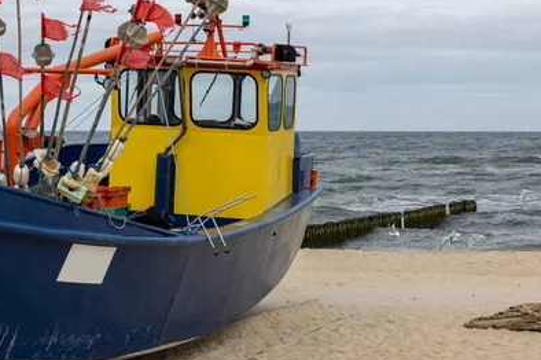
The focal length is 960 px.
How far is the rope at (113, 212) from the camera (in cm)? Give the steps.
Endpoints: (97, 194), (123, 229)
Actual size ≈ 30.9 cm
Size in pixels = √((123 - 97)² + (229 - 194)²) = 44 px
Depth = focal length × actual size / size in pixels = 960 × 30.9 / 44 = 674.2 cm
